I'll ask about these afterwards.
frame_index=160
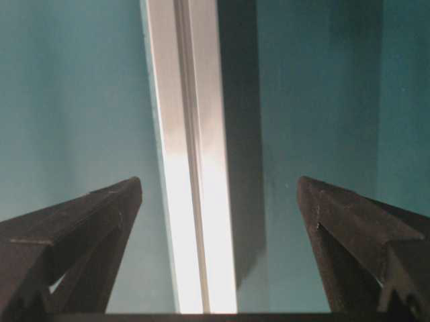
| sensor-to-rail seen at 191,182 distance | 20 centimetres |
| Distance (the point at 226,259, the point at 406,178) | 12 centimetres |
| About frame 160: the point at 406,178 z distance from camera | 26 centimetres |
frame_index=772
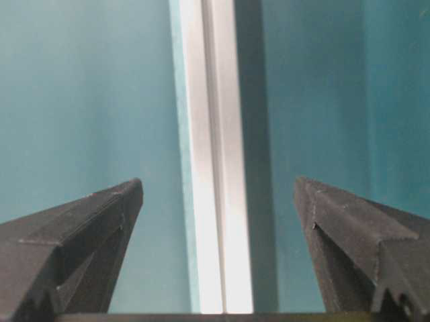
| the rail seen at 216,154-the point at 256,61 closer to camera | The rail seen at 216,154 |
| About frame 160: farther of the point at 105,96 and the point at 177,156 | The point at 105,96 |
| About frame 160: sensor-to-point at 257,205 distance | 27 centimetres |
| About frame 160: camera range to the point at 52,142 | 26 centimetres |
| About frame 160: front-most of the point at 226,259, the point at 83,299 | The point at 83,299 |
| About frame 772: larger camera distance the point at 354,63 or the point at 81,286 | The point at 354,63 |
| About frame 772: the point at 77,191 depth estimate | 31 centimetres |
